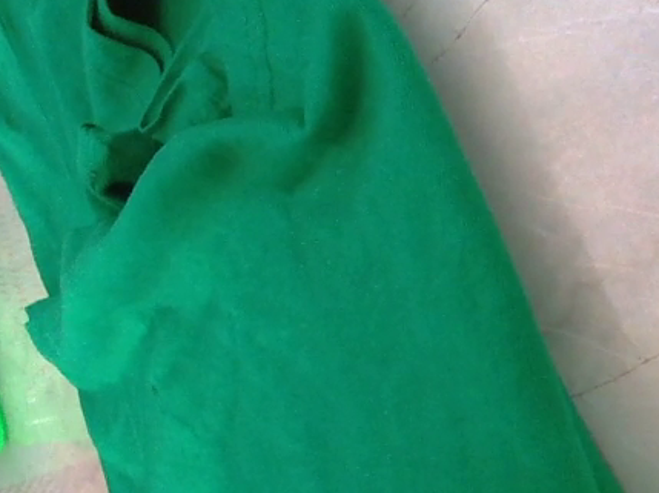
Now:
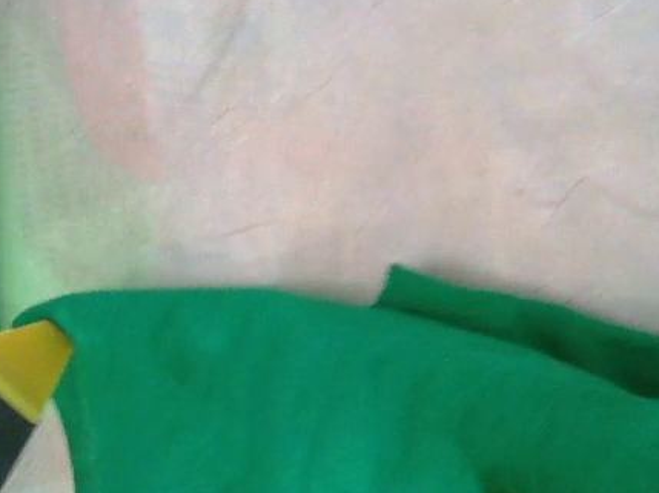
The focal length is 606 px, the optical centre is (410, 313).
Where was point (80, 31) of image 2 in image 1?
out of view
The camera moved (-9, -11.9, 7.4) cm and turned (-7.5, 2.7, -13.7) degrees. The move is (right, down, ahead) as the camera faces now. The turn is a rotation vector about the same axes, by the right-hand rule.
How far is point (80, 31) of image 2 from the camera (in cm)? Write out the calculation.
In image 1: out of view, so can't triangulate
Depth by eye ~ 26.4 cm
